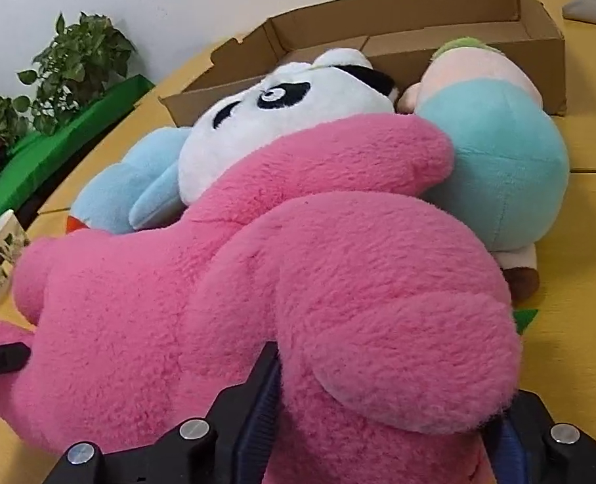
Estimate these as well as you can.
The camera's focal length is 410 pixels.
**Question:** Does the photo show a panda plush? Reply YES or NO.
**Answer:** YES.

